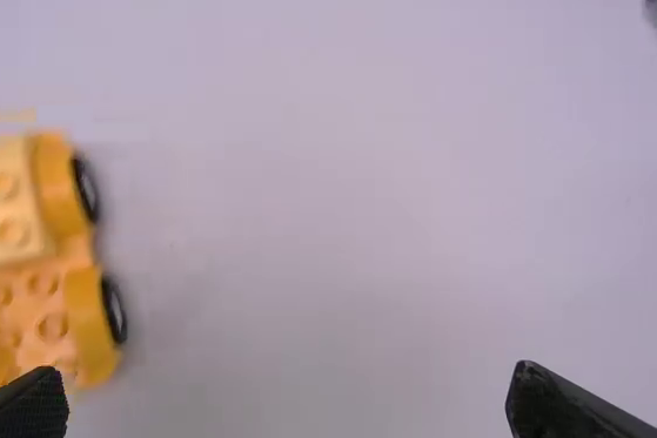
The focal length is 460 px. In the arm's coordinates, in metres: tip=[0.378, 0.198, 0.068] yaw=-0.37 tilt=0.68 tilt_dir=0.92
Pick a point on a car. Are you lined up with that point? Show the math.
Car: pixel (2, 215)
Spot straight below the gripper: (233, 352)
Error right in the picture ~ -0.078 m
Error up in the picture ~ 0.047 m
Picture right, in the arm's axes = (cos(yaw), sin(yaw)) = (cos(-0.37), sin(-0.37)) = (0.932, -0.362)
Picture up, in the arm's axes = (-sin(yaw), cos(yaw)) = (0.362, 0.932)
Move = error right * picture right + error up * picture up = -0.078 * (0.932, -0.362) + 0.047 * (0.362, 0.932) = (-0.056, 0.072) m
Target = tip + move = (0.378, 0.198) + (-0.056, 0.072) = (0.322, 0.270) m
Distance to move = sqrt((-0.056)**2 + 0.072**2) = 0.091 m
Lined up (within 0.02 m)? 0.091 >= 0.02, so no
